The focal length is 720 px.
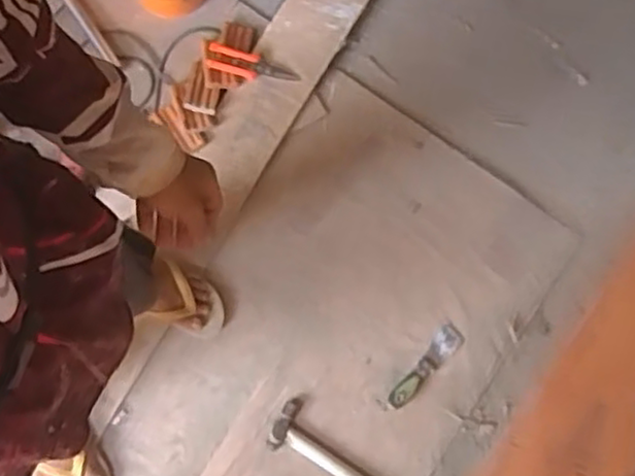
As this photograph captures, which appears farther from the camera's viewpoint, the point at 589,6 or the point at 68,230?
the point at 589,6

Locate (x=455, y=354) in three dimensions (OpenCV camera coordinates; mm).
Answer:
(253, 213, 1420)

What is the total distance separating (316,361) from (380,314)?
0.492 feet

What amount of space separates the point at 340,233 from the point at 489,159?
331 millimetres

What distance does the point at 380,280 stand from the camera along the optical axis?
1428mm

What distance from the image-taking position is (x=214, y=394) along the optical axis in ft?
4.480

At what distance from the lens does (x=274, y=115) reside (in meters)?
1.409

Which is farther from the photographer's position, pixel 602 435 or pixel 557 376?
pixel 557 376

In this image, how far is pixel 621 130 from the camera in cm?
146.3

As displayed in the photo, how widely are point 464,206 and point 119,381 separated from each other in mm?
738

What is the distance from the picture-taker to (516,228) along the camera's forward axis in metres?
1.442

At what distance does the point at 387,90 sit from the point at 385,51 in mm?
84

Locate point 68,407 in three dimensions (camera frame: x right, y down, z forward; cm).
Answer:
(-19.3, 12.9, 56.2)

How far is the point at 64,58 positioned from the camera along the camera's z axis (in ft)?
1.628

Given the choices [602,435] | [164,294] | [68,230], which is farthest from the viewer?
[164,294]

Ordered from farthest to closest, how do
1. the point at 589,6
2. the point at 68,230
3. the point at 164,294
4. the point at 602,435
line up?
the point at 589,6 > the point at 164,294 > the point at 602,435 > the point at 68,230

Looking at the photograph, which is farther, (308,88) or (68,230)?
(308,88)

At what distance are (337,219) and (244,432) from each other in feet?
1.413

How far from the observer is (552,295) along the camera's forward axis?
4.675ft

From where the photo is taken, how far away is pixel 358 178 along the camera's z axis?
1.444 m

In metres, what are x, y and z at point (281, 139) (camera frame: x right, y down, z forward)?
(-0.073, -0.197, 1.418)

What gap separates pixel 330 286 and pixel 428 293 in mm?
187

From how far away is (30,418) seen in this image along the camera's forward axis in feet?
1.610
